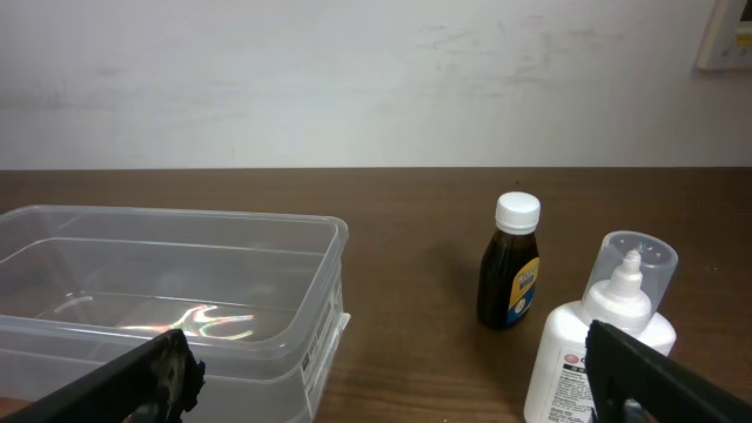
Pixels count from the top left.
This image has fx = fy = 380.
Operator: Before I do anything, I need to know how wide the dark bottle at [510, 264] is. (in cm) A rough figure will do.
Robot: 4
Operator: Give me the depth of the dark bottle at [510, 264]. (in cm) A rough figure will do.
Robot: 29
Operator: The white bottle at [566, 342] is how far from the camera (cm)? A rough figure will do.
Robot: 19
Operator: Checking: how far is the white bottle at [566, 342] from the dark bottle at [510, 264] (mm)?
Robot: 96
